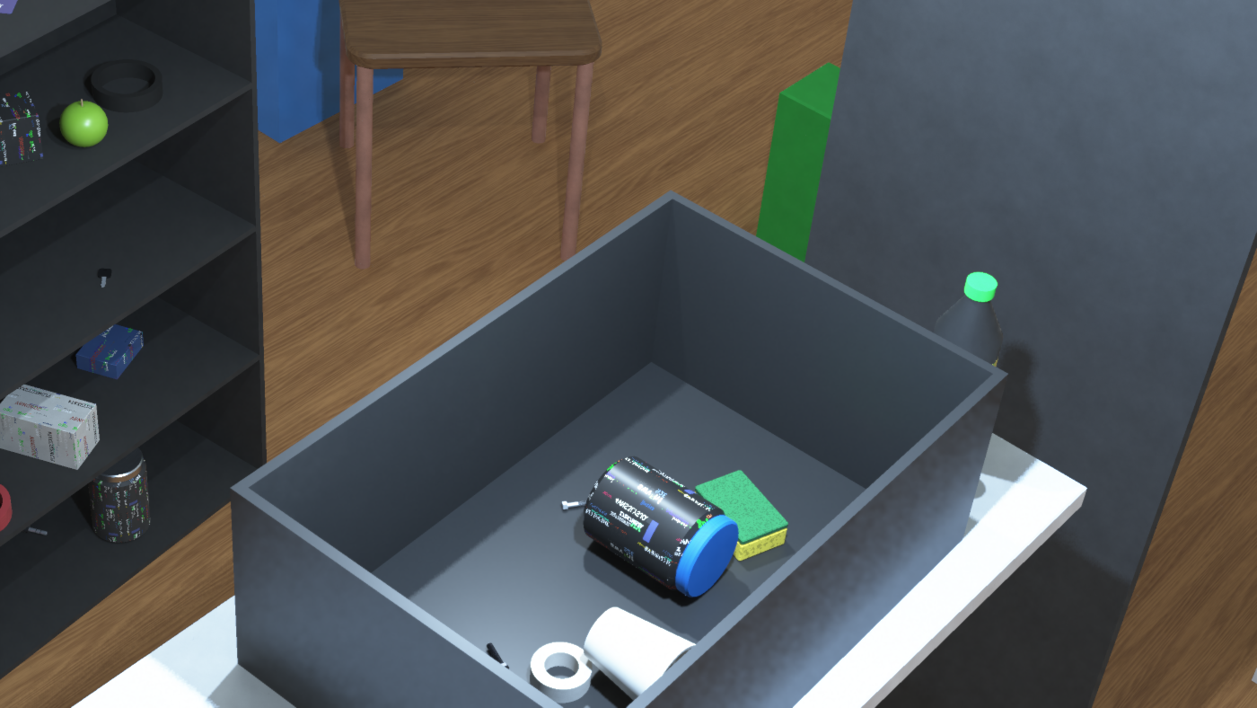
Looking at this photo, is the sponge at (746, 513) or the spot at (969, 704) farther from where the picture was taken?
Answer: The spot at (969, 704).
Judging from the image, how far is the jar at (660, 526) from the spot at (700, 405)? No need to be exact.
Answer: 0.3 metres.
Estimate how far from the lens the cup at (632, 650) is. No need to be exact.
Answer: 1.9 metres.
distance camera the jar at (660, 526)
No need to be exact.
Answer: 2.0 metres.
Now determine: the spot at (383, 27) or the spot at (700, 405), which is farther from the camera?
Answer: The spot at (383, 27).
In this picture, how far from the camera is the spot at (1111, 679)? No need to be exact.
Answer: 3.2 metres.
